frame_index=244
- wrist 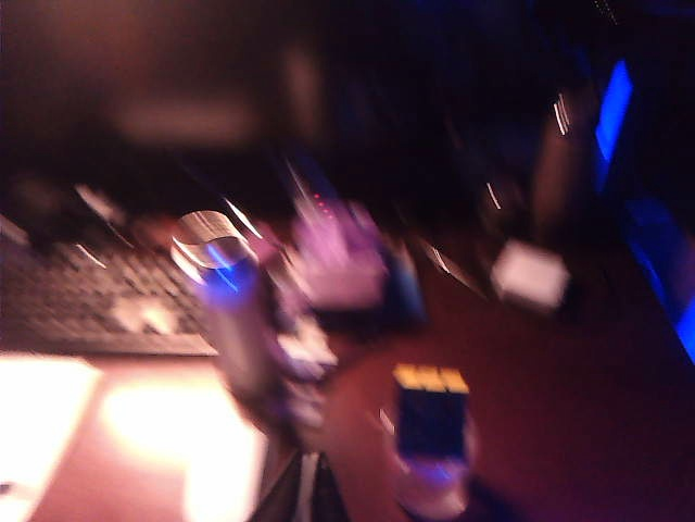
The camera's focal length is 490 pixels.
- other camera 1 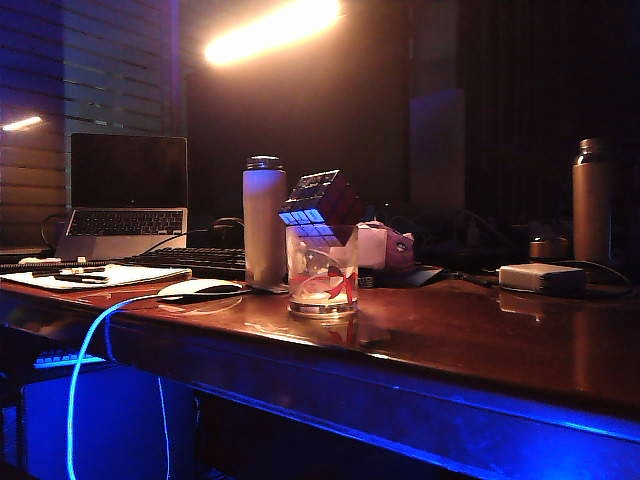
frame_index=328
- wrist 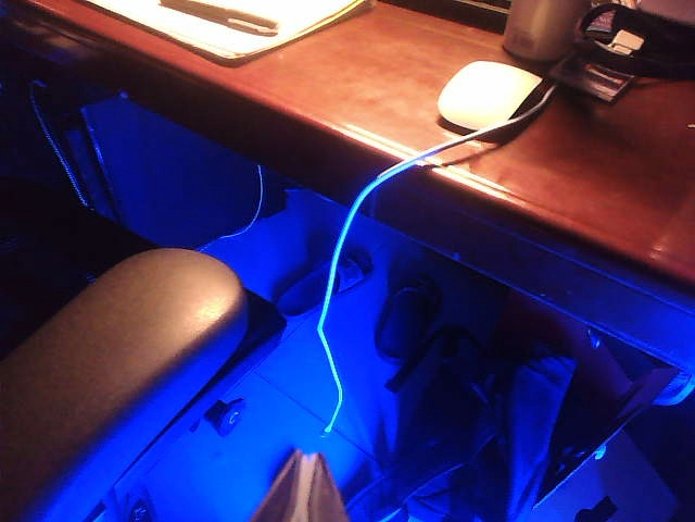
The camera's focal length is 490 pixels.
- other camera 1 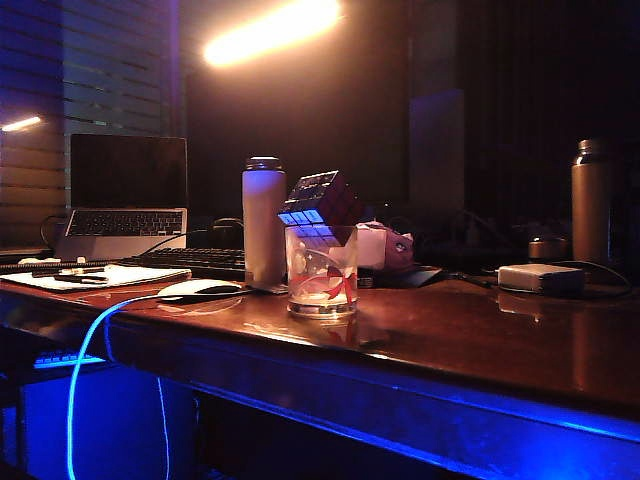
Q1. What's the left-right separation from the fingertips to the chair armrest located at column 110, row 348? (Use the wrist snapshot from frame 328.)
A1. left by 0.128 m

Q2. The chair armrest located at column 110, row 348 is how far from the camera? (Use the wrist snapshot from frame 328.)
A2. approximately 0.273 m

